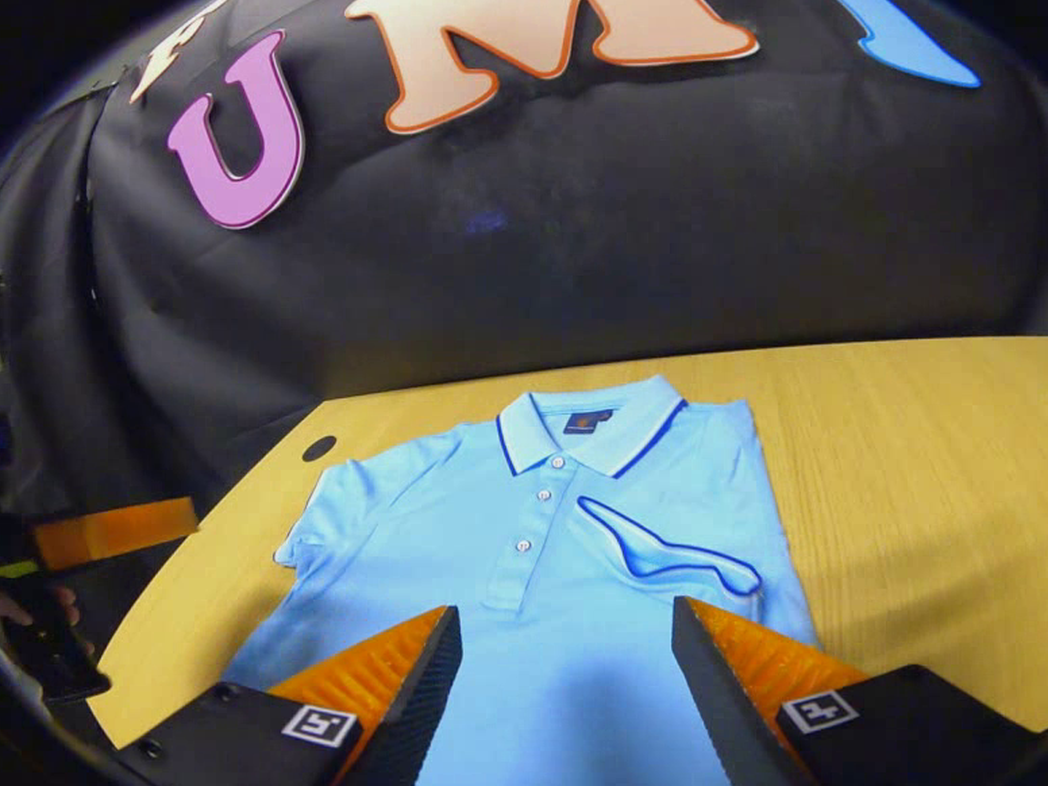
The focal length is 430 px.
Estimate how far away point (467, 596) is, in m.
0.251
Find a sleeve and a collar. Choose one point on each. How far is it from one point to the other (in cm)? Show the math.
Sleeve: at (361, 485), depth ≈ 39.0 cm
Collar: at (643, 400), depth ≈ 36.8 cm
Offset across the image ≈ 28.3 cm
Depth offset = 39.0 - 36.8 = 2.2 cm
Distance = sqrt(offset across the image^2 + depth offset^2) = sqrt(28.3^2 + 2.2^2) = 28.4 cm
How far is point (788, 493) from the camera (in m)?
0.250
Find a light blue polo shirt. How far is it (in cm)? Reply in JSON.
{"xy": [558, 515], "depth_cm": 29.1}
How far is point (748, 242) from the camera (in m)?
0.330
